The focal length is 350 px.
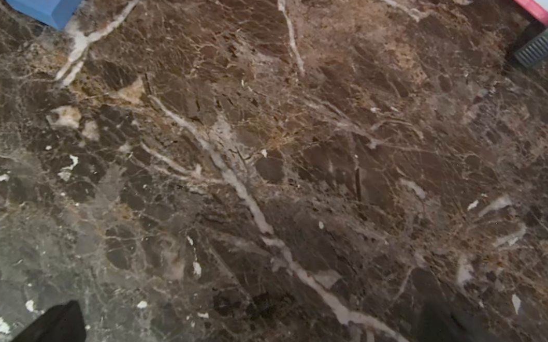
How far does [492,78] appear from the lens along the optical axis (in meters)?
0.229

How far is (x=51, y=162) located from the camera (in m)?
0.170

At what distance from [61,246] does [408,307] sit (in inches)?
6.90

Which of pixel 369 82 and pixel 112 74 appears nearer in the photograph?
pixel 112 74

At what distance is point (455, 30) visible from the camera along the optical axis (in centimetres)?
23.1

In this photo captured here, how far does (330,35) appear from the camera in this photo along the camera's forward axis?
21.3 cm

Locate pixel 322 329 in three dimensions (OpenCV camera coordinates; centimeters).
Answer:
(2.3, 7.1, 18.4)

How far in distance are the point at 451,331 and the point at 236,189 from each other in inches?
4.64

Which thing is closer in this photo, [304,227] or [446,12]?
[304,227]

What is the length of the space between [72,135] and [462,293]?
8.63 inches

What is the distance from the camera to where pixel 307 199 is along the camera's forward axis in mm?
193

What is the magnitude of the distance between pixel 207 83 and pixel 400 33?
12.7 centimetres

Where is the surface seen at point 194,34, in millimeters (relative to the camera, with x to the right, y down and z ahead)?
(-47, -76, 196)

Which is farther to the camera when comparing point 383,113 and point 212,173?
point 383,113

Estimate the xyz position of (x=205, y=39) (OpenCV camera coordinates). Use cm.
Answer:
(-4.1, -7.3, 19.7)

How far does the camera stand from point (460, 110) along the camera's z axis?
220 mm

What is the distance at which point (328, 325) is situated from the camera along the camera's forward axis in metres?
0.185

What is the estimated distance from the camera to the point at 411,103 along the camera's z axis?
8.46 inches

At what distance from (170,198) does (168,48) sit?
0.263ft

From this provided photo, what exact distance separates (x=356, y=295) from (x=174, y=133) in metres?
0.122

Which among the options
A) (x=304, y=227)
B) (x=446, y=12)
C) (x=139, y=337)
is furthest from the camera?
(x=446, y=12)

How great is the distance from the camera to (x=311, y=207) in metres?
0.193

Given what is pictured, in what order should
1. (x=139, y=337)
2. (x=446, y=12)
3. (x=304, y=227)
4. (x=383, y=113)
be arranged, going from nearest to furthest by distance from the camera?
1. (x=139, y=337)
2. (x=304, y=227)
3. (x=383, y=113)
4. (x=446, y=12)
